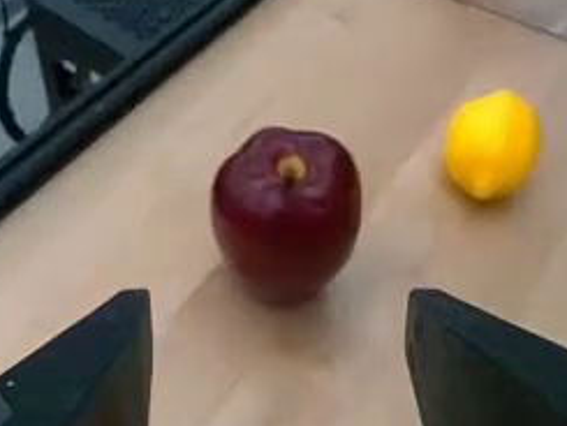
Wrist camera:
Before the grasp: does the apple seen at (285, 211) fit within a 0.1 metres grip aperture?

yep

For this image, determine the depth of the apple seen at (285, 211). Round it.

0.32 metres

